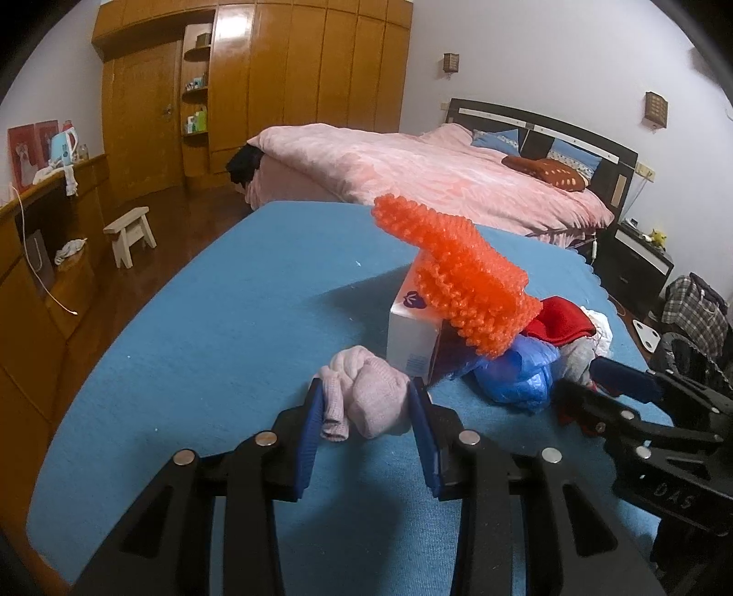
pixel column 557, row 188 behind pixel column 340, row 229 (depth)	0.798 metres
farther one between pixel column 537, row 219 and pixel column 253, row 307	pixel column 537, row 219
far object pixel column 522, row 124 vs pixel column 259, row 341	pixel column 522, row 124
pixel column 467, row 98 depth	2.082 metres
